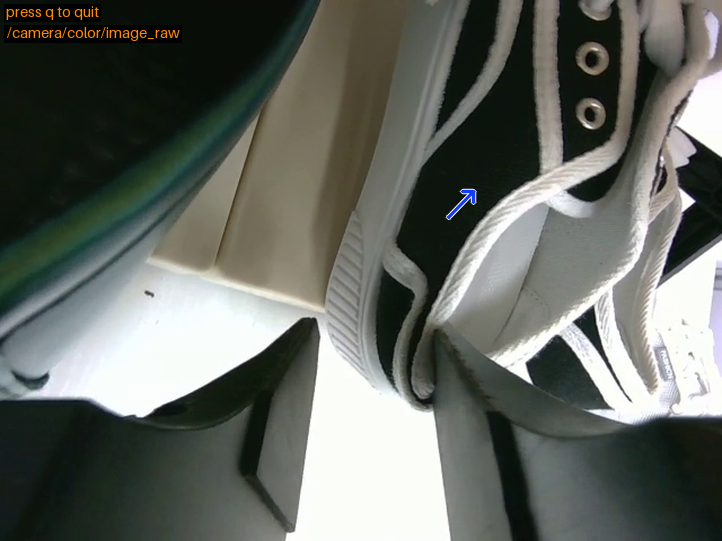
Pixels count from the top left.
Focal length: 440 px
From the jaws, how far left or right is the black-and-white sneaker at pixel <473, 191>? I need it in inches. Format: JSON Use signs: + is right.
{"right_in": 1}
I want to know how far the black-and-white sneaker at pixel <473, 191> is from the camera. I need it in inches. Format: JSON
{"estimate_in": 5}
